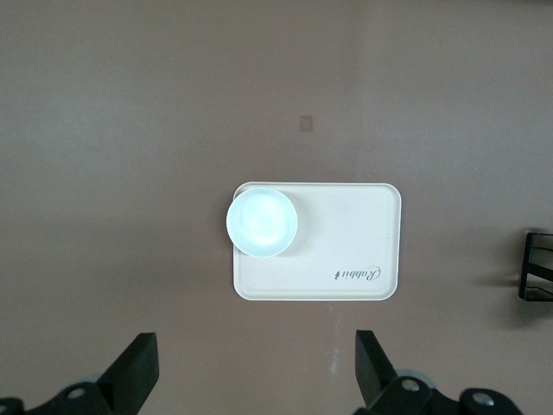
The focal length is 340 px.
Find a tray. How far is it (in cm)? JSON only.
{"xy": [342, 255], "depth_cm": 62.4}
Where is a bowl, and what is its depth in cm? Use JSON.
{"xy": [262, 216], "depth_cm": 59.6}
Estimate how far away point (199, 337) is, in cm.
63.7
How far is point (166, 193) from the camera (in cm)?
60.8
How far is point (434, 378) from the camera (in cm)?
65.4
